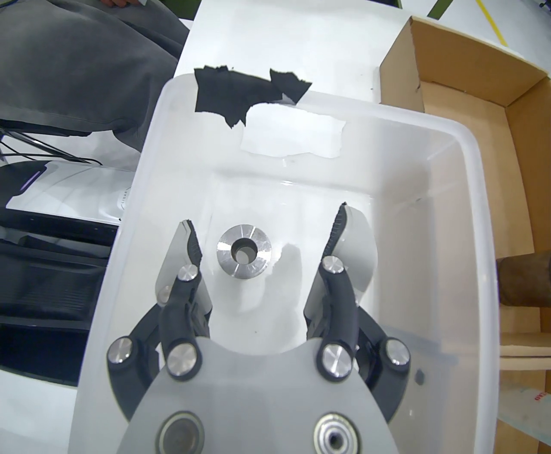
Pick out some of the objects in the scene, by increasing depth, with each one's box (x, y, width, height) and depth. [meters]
- black tape: [195, 66, 116, 61]; 0.125 m
- metal ring: [217, 224, 55, 55]; 0.146 m
- translucent plastic bin: [71, 75, 427, 379]; 0.159 m

